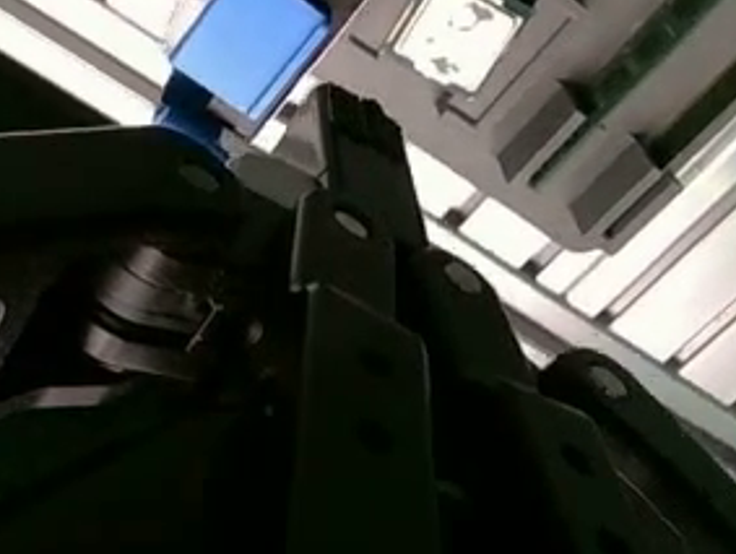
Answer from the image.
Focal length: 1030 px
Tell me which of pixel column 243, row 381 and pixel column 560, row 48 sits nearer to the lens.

Pixel column 243, row 381.

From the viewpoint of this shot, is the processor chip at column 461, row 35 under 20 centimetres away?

No.

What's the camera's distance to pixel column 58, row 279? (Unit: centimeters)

11.1 centimetres.

